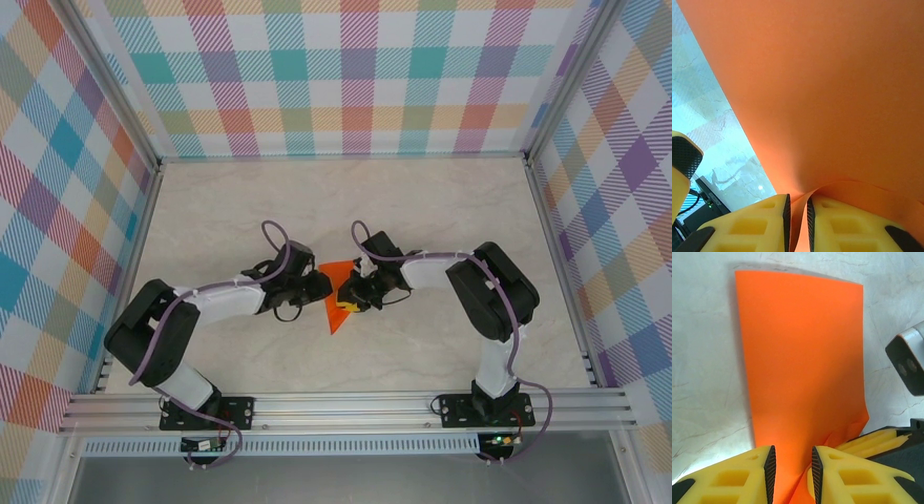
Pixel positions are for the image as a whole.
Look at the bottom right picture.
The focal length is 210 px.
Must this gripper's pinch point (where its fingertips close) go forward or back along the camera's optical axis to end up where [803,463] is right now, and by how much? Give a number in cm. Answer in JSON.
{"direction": "forward", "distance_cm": 4.6}

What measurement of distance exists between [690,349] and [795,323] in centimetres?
6.1

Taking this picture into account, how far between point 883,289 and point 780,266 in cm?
9.8

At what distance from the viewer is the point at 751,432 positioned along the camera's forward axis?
0.378ft

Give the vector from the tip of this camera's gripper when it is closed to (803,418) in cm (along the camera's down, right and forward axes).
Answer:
(-0.9, 0.6, 4.3)

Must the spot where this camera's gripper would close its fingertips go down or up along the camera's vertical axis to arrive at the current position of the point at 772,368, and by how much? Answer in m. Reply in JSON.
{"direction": "up", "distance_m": 0.041}

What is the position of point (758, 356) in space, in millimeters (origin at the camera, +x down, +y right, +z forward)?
(-12, -22, 113)

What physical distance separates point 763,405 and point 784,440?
28 mm

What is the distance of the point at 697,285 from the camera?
0.092m

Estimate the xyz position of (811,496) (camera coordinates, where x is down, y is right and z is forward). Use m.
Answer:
(0.079, 0.009, 0.137)

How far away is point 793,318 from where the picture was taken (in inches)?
4.86

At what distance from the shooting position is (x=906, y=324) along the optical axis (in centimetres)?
19.6

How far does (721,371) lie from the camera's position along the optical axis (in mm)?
103

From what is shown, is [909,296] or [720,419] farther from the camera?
[909,296]

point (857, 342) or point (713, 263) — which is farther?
point (857, 342)

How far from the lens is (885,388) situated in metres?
0.186

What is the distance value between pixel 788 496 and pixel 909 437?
0.083 m

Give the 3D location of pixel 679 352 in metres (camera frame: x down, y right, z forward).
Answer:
(-0.012, -0.054, 0.091)

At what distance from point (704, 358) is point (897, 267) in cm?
17.7

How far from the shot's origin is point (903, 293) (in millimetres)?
188

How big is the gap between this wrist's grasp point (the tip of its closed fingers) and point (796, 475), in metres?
0.052

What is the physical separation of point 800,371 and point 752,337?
3.8 cm

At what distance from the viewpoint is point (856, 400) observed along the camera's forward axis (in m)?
0.164

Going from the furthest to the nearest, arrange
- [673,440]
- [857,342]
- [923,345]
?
[857,342] > [923,345] > [673,440]

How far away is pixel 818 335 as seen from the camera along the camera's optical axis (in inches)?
5.35

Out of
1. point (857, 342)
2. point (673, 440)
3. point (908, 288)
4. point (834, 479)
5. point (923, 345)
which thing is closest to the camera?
point (834, 479)
